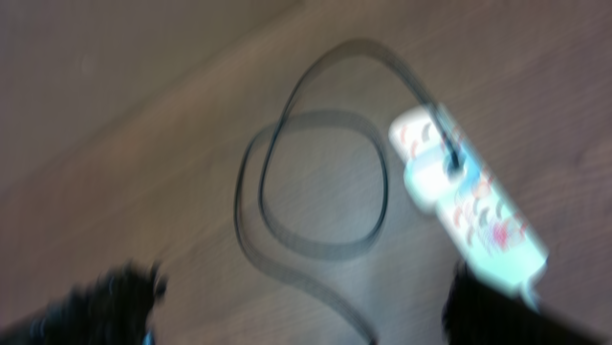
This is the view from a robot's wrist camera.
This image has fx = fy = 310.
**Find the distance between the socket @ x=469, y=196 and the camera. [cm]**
about 32.3 cm

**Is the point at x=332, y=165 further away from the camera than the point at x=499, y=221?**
yes

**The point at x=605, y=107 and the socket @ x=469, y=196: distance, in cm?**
about 17.4 cm

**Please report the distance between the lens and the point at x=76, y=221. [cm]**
about 52.4 cm

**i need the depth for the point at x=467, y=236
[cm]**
about 31.6 cm

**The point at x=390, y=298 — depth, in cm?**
about 34.8 cm

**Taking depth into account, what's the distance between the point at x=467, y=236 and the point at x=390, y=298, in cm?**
about 10.8 cm

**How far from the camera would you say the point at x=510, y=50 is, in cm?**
about 36.9 cm

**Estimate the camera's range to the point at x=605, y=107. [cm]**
about 32.6 cm

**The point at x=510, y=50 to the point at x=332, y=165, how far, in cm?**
about 25.4 cm

